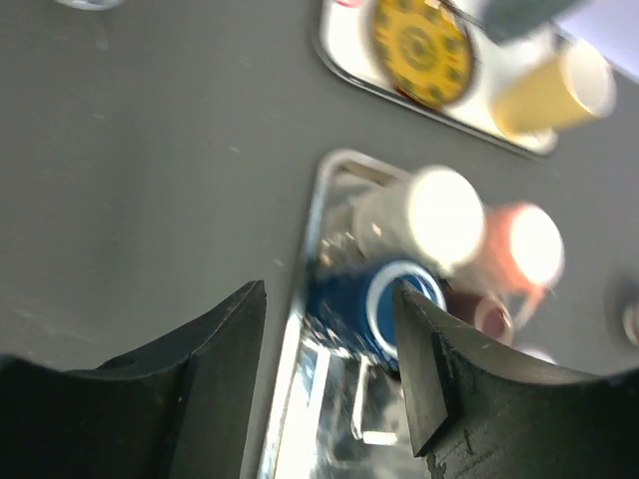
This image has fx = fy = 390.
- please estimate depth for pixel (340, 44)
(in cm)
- Its depth is about 39.6 cm.
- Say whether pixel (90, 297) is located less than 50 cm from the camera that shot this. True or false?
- true
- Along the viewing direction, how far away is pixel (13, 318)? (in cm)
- I'd say 25.8 cm.
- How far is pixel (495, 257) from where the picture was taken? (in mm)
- Estimated at 354 mm.
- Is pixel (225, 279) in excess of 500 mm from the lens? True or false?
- false
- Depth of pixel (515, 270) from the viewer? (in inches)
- Estimated at 13.6 in.
